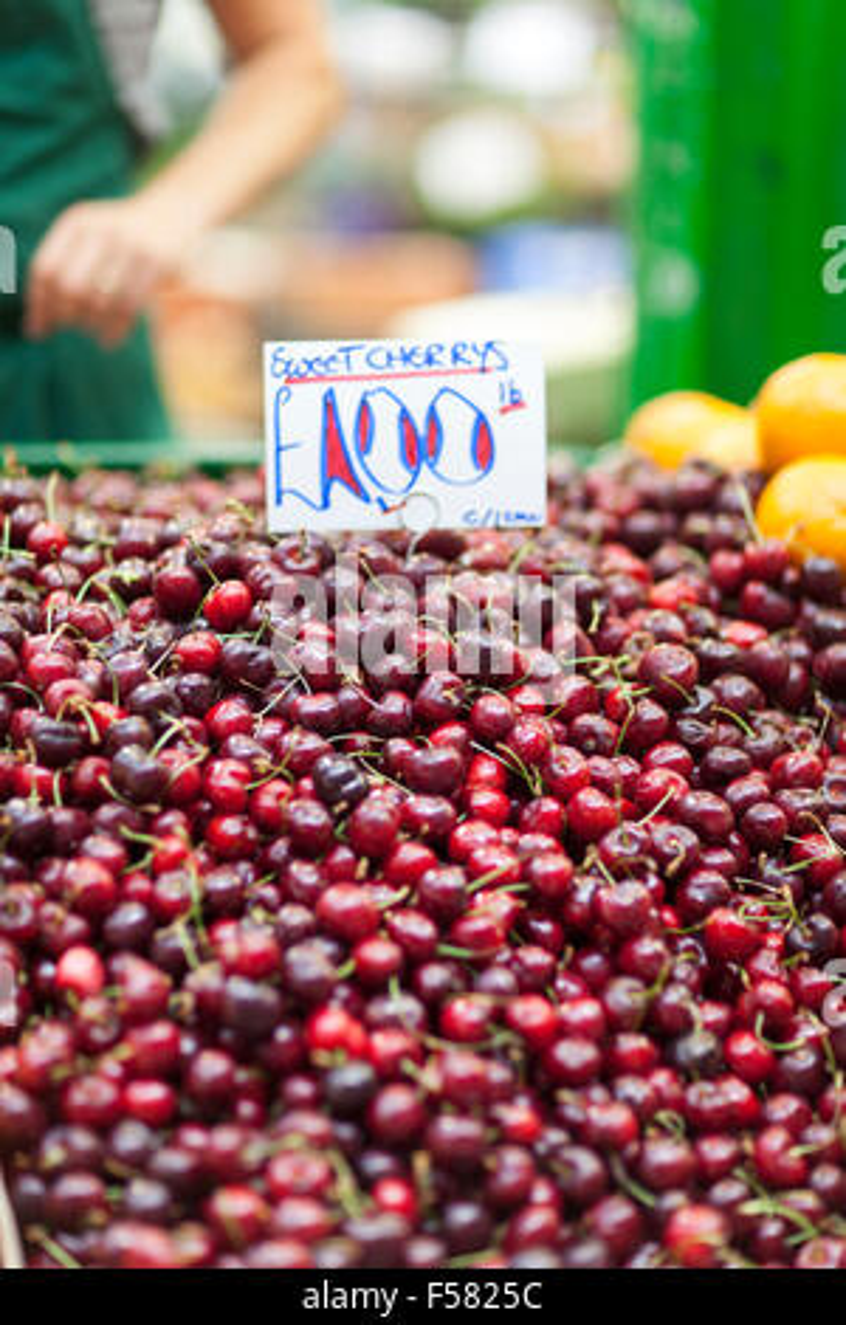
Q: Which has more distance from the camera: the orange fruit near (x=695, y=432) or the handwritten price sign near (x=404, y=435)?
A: The orange fruit.
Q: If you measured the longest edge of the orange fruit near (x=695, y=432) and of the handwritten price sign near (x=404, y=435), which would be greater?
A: The handwritten price sign.
